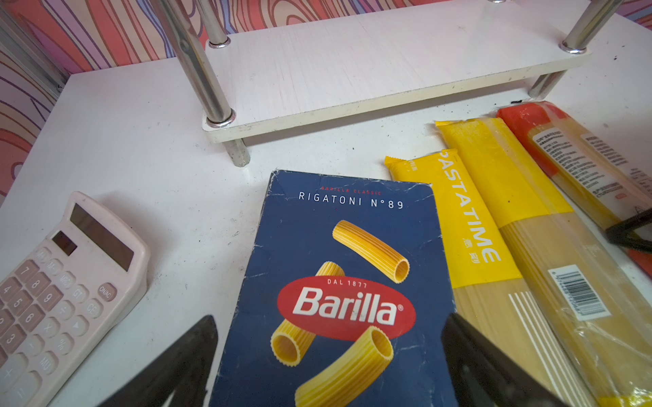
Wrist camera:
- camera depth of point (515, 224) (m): 0.224
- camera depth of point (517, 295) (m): 0.189
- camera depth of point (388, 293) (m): 0.151
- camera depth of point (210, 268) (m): 0.232
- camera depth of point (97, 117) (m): 0.355
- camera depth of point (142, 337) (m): 0.202
